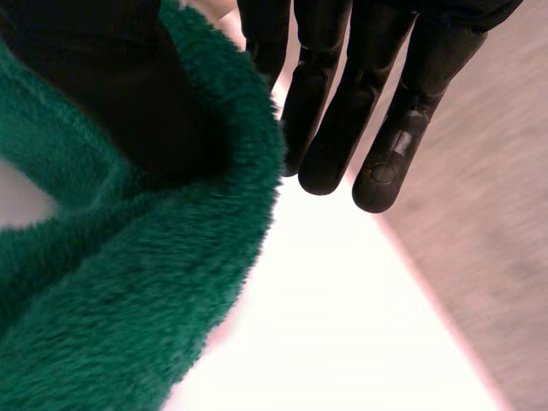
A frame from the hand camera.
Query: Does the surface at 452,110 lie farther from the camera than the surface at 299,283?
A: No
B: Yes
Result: B
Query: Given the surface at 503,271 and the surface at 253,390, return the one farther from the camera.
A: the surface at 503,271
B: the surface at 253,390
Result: A
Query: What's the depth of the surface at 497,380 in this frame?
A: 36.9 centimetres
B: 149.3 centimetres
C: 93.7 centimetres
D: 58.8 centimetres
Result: D
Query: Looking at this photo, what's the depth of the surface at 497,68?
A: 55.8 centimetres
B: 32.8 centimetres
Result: A
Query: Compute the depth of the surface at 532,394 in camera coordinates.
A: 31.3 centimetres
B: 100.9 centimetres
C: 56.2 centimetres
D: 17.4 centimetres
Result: C
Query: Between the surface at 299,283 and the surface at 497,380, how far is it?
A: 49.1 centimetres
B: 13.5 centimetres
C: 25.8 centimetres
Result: A
